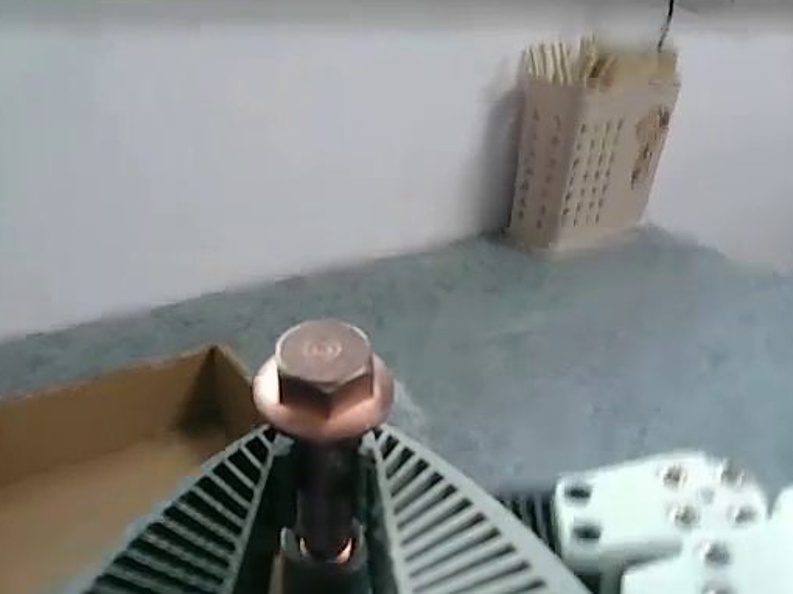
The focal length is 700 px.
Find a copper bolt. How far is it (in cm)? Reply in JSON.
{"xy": [322, 381], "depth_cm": 9.5}
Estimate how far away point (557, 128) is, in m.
0.615
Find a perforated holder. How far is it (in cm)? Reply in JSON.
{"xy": [591, 140], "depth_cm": 61.6}
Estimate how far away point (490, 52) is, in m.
0.579
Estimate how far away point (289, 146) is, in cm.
52.3
